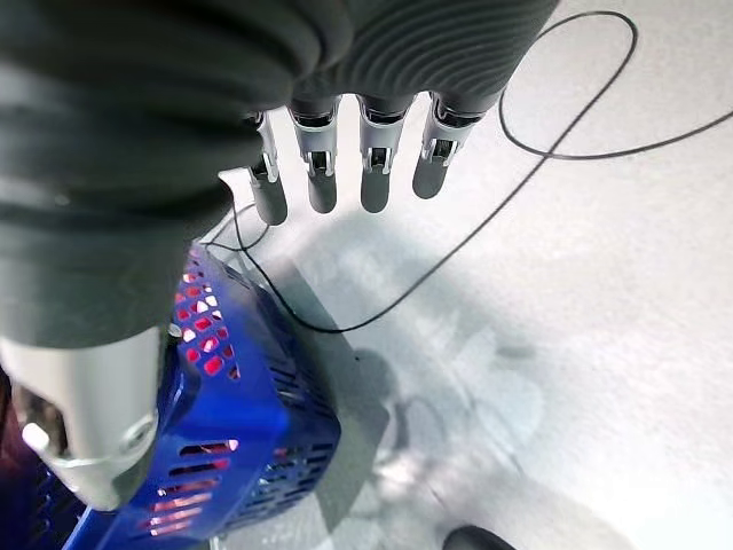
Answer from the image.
How far away from the viewer does the spot at column 639, row 272 sit, in meters?
Answer: Its depth is about 0.441 m.
How far away from the viewer does the spot at column 383, row 457 sit, in meters?
Answer: Its depth is about 0.517 m.
How far away from the viewer does the spot at column 525, row 350 sit, in meters?
Answer: Its depth is about 0.474 m.
